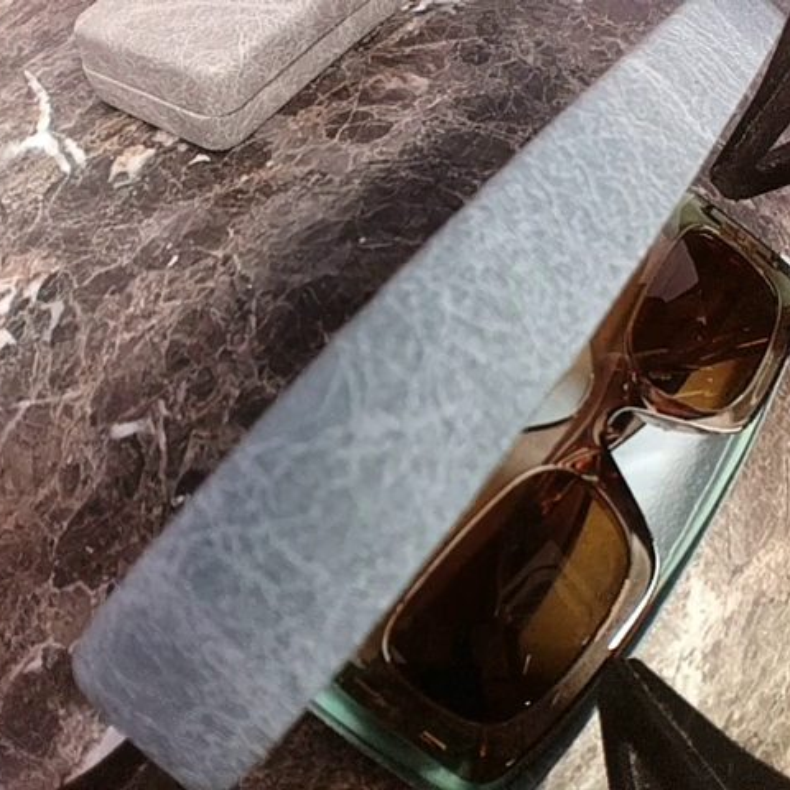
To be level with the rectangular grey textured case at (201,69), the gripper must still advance 78 millimeters.
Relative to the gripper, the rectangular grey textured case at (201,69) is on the left.
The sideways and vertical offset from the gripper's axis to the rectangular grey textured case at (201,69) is 54 millimeters left and 113 millimeters up.
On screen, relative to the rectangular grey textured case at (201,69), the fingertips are lower.
